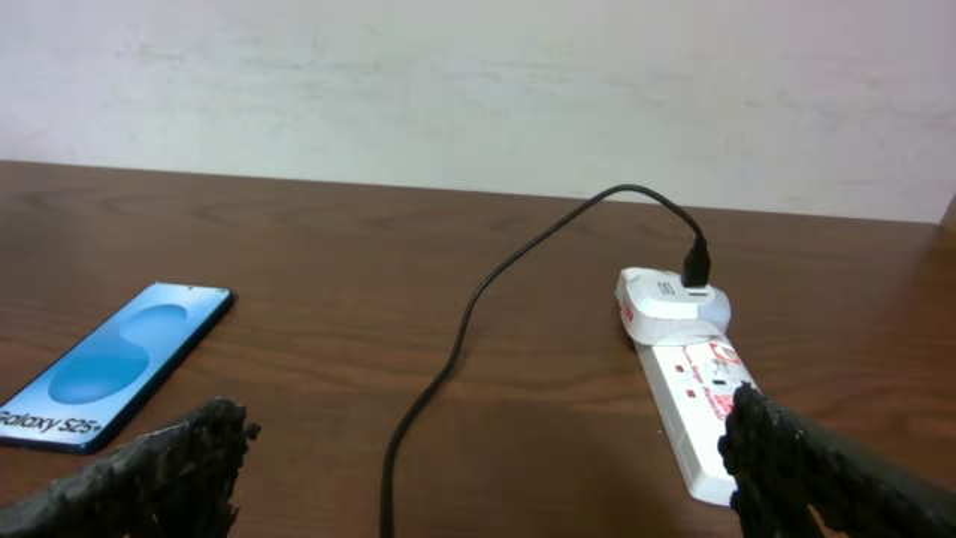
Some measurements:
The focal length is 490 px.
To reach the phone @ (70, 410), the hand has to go left.
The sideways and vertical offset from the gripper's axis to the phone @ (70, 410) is 24.3cm to the left and 12.7cm down.
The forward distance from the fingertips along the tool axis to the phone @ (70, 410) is 15.3cm.
